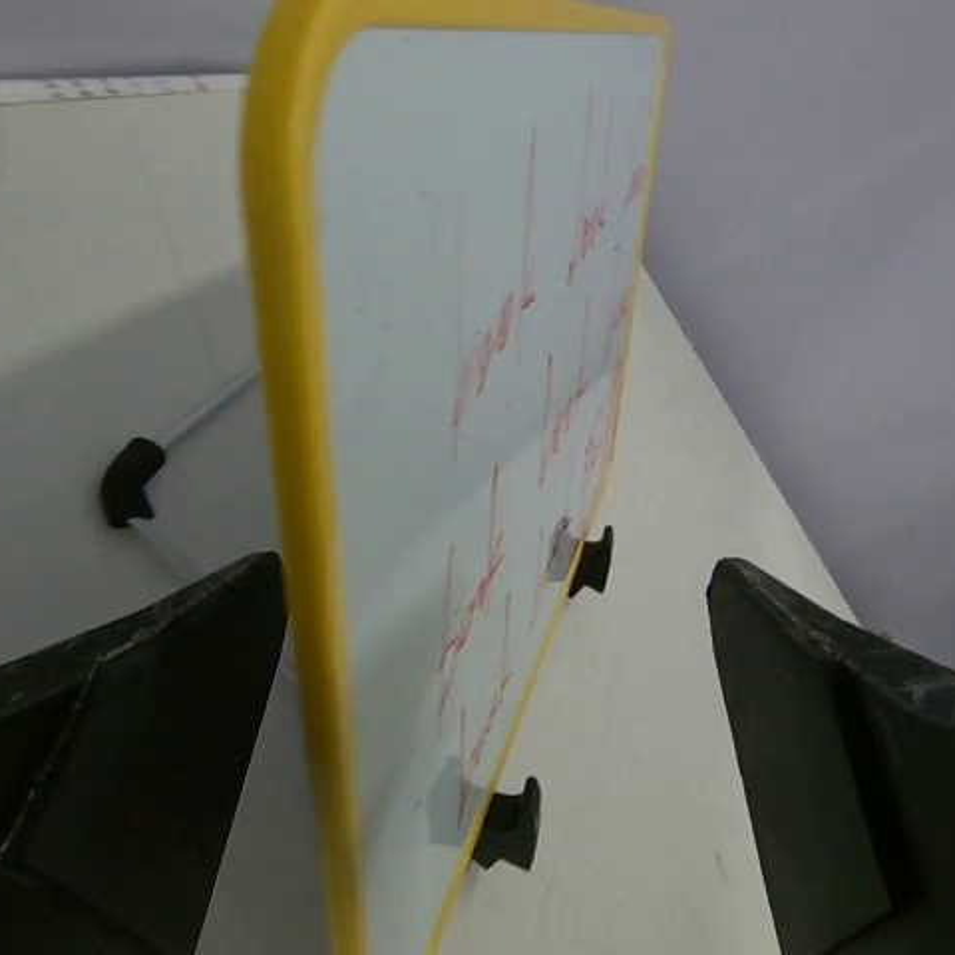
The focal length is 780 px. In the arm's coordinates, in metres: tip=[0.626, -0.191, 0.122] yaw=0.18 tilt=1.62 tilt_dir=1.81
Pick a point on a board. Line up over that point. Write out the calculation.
Board: at (446, 174)
Where the gripper would land: (457, 591)
Error right in the image ≈ -0.058 m
Error up in the image ≈ 0.016 m
Image right, in the arm's axes = (cos(yaw), sin(yaw)) = (cos(0.18), sin(0.18)) = (0.984, 0.179)
Image up, in the arm's axes = (-sin(yaw), cos(yaw)) = (-0.179, 0.984)
Move = error right × image right + error up × image up = -0.058 × (0.984, 0.179) + 0.016 × (-0.179, 0.984) = (-0.060, 0.005) m
Goal = tip + move = (0.626, -0.191) + (-0.060, 0.005) = (0.566, -0.186) m
Distance to move = √((-0.060)² + 0.005²) = 0.060 m
Lined up already (within 0.02 m)? 0.060 ≥ 0.02, so no
